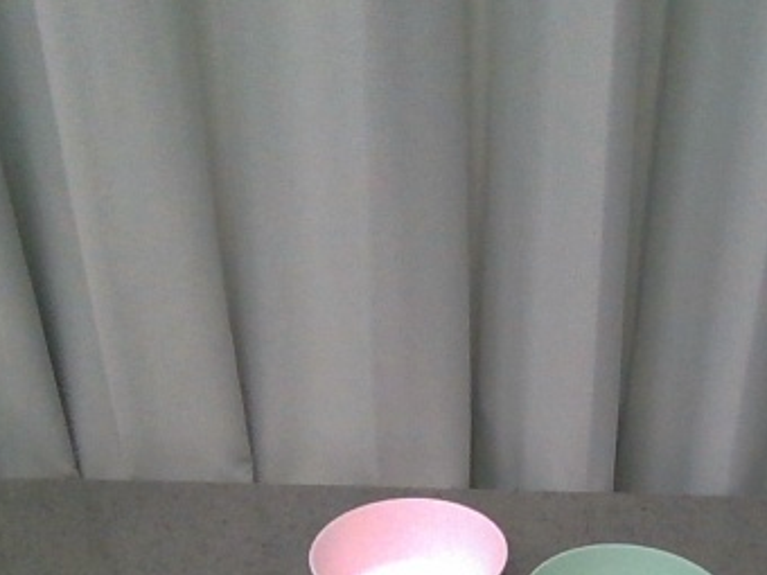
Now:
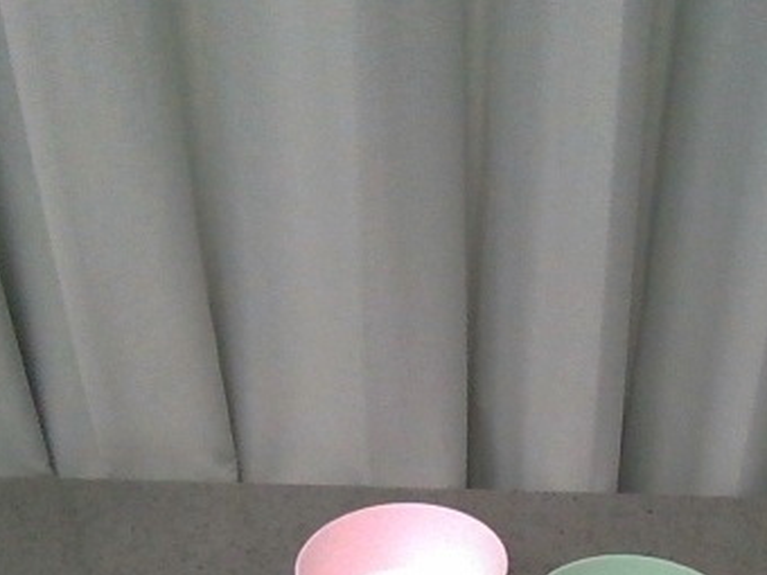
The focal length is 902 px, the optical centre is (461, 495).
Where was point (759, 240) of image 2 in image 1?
[744, 251]
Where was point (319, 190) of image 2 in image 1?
[331, 206]
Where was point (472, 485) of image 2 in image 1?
[475, 485]
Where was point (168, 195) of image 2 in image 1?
[191, 210]
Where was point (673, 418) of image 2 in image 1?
[666, 420]
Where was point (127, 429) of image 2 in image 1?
[150, 431]
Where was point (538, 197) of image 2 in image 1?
[536, 211]
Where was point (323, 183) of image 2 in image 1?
[336, 199]
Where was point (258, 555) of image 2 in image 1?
[273, 548]
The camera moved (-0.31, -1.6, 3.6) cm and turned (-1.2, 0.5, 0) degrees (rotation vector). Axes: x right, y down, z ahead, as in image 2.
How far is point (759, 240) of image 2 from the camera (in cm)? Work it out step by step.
Same point in image 1: (744, 251)
Lens distortion: small
Without the rotation = (744, 251) rotated by (1.2, -0.5, 0) degrees = (737, 231)
Disparity in x = 737 − 759 = -22 px
Pixels from centre = 737 − 461 = 276 px
Depth = (focal length × move right − pixels from centre × move ahead) ÷ disparity = (902 × (-0.31) − 276 × 3.6) ÷ (-22) = (-279.62 − 993.6) ÷ (-22) = -1273.22 ÷ (-22) = 57.9 cm
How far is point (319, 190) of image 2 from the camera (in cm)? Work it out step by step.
Same point in image 1: (331, 206)
Lens distortion: small
Without the rotation = (331, 206) rotated by (1.2, -0.5, 0) degrees = (322, 185)
Disparity in y = 185 − 190 = -5 px, too small to triangulate
Depth ≈ 55.1 cm
